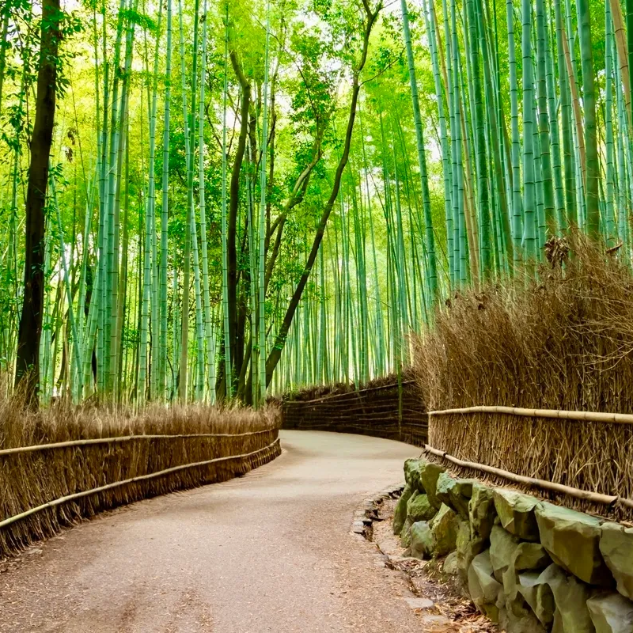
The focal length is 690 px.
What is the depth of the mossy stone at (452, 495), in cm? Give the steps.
Opposite edges: (441, 473), (467, 519)
True size ≈ 26.3 cm
Size in pixels = √((467 − 441)² + (519 − 473)²) = 53 px
Distance = focal length × true size / size in pixels = 690 × 26.3 / 53 = 342.4 cm
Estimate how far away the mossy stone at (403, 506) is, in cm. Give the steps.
Opposite edges: (410, 485), (393, 533)
True size ≈ 34.0 cm
Size in pixels = √((410 − 393)² + (533 − 485)²) = 51 px
Distance = focal length × true size / size in pixels = 690 × 34.0 / 51 = 460.0 cm
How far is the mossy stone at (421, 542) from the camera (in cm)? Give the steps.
Opposite edges: (423, 520), (420, 558)
True size ≈ 21.2 cm
Size in pixels = √((423 − 420)² + (558 − 520)²) = 38 px
Distance = focal length × true size / size in pixels = 690 × 21.2 / 38 = 384.9 cm
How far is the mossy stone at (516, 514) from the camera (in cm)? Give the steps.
Opposite edges: (516, 491), (516, 537)
True size ≈ 16.9 cm
Size in pixels = 537 − 491 = 46 px
Distance = focal length × true size / size in pixels = 690 × 16.9 / 46 = 253.5 cm
